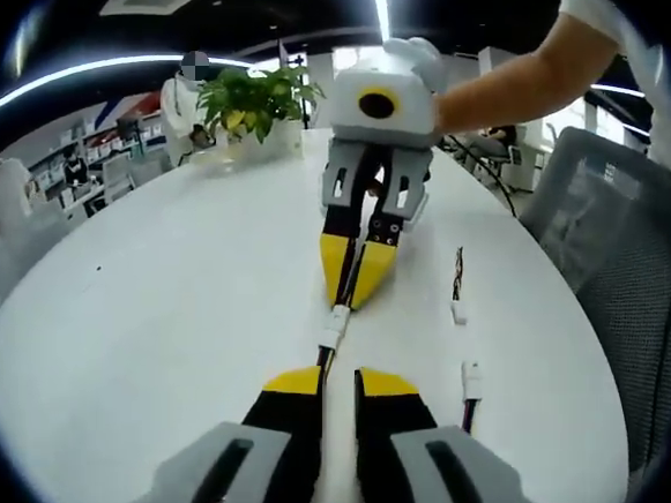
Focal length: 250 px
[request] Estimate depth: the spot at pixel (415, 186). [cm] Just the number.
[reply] 16.7
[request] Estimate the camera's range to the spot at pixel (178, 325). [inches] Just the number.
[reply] 6.2
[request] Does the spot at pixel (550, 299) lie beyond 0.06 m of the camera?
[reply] yes
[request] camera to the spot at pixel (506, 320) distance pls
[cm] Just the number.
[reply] 14.2
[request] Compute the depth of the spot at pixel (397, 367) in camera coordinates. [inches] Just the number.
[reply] 5.0
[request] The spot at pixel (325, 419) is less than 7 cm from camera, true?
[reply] no
